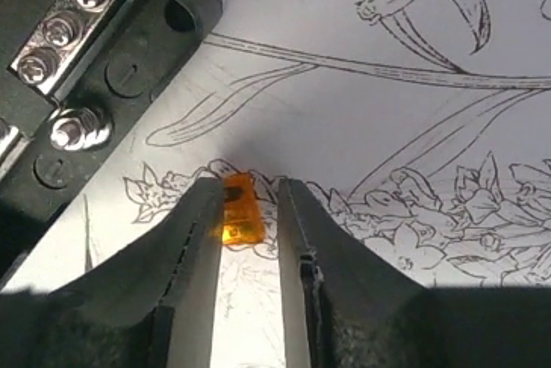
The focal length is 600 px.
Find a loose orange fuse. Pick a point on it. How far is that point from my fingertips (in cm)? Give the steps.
Where the fingertips would meet: pixel (236, 191), depth: about 14.9 cm
Loose orange fuse: pixel (241, 212), depth: about 15.2 cm
Ahead = object depth - fingertip depth = 15.2 - 14.9 = 0.3 cm
Right of the fingertips: about 0.1 cm
Down from the fingertips: about 0.6 cm
Total distance = sqrt(ahead^2 + right^2 + down^2) = sqrt(0.3^2 + 0.1^2 + 0.6^2) = 0.7 cm
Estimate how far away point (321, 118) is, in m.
0.148
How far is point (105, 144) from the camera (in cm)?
13.8
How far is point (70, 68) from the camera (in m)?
0.123
